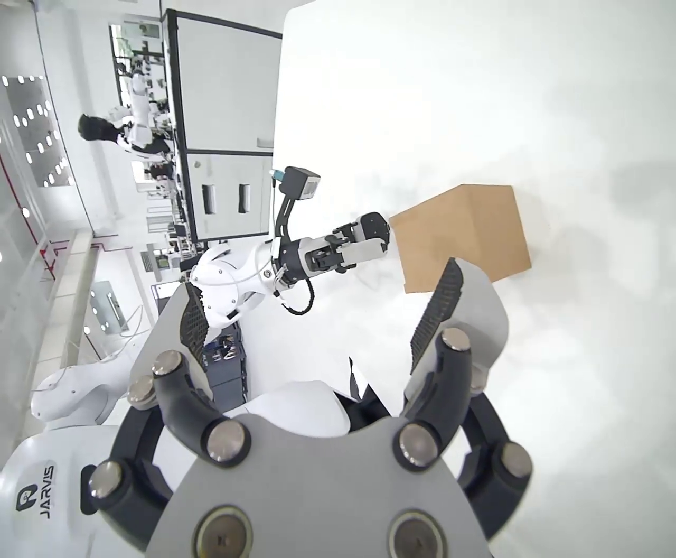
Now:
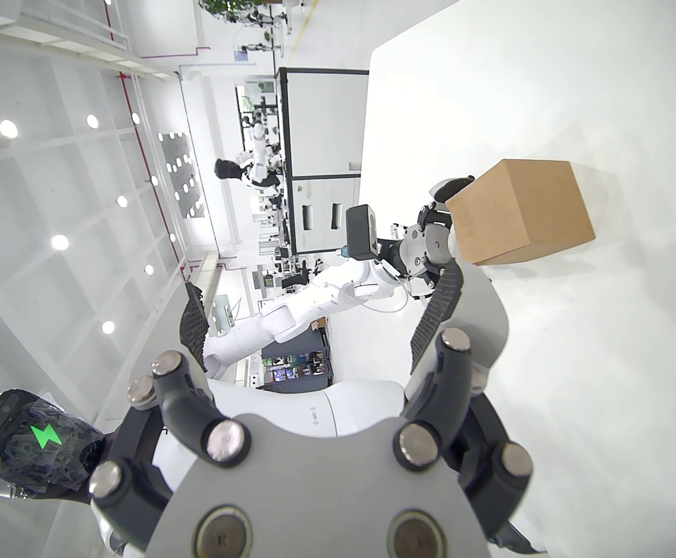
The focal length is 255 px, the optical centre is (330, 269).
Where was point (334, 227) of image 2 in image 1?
[241, 211]
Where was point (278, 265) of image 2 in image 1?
[173, 244]
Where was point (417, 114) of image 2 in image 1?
[342, 98]
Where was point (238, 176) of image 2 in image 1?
[113, 138]
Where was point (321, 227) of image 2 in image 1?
[227, 211]
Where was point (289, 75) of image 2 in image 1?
[180, 20]
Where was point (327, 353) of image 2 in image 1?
[239, 337]
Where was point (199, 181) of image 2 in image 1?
[60, 139]
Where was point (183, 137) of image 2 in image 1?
[37, 82]
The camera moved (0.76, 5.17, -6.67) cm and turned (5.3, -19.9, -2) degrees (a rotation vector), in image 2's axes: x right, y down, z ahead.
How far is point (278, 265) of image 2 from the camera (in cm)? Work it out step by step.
Match in image 1: (173, 244)
Lens distortion: small
Corrected for the turn = (173, 244) rotated by (-5.3, 19.9, 2) degrees = (278, 266)
Parallax in y = 266 - 265 = 1 px, too small to triangulate
Estimated depth ~ 631.0 cm
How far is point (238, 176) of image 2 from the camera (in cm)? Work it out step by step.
Match in image 1: (113, 138)
Lens distortion: too large to triangulate
Estimated depth ~ 240.8 cm
